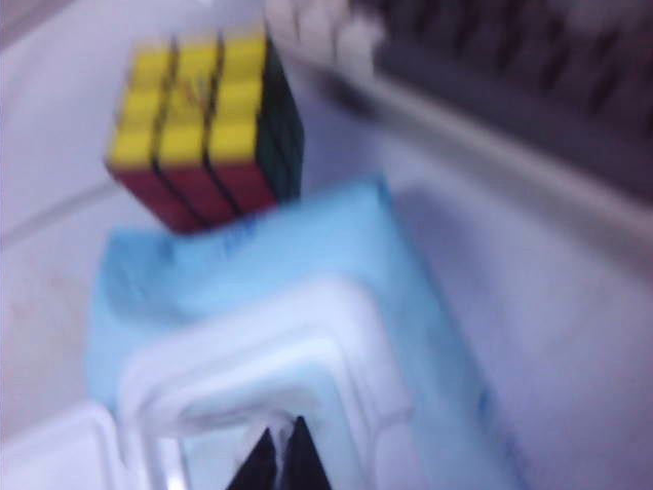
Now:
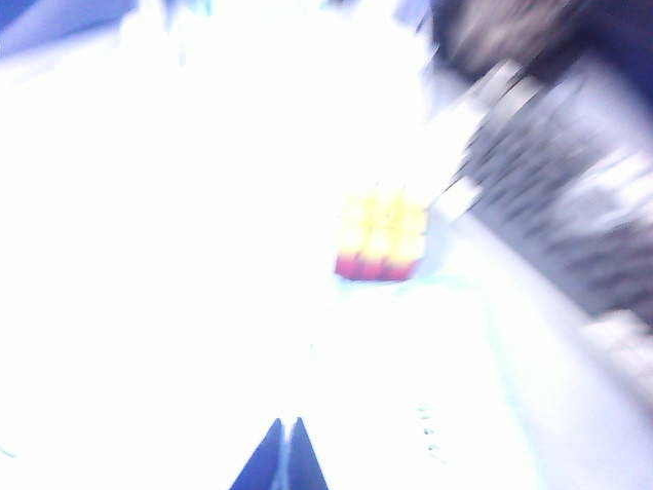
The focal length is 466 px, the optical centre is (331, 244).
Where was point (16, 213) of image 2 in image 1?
out of view
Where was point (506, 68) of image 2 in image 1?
out of view
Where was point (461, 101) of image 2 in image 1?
out of view
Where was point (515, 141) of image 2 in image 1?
out of view
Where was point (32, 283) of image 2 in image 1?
out of view
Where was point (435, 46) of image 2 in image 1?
out of view
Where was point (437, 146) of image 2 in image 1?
out of view
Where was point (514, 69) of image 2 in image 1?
out of view
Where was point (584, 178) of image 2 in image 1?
out of view
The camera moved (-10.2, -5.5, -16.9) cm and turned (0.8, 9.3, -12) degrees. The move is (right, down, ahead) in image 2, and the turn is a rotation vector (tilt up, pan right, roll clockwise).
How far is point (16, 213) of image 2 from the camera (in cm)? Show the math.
In image 1: out of view, so can't triangulate
Depth by eye: about 39.2 cm
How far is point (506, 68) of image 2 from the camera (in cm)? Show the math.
In image 1: out of view, so can't triangulate
Depth by eye: about 42.2 cm
